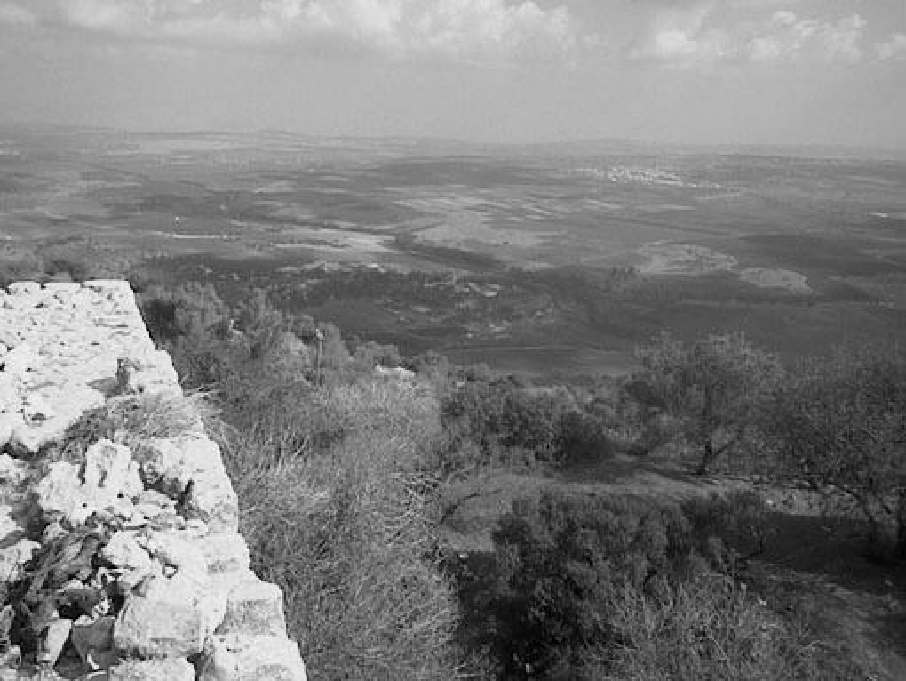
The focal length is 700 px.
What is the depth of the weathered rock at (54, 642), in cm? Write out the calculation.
Edge pixels: (64, 618), (42, 665)
Physical size ≈ 25.9 cm
Apparent size = √((64 − 42)² + (665 − 618)²) = 52 px
Depth = focal length × physical size / apparent size = 700 × 25.9 / 52 = 348.7 cm
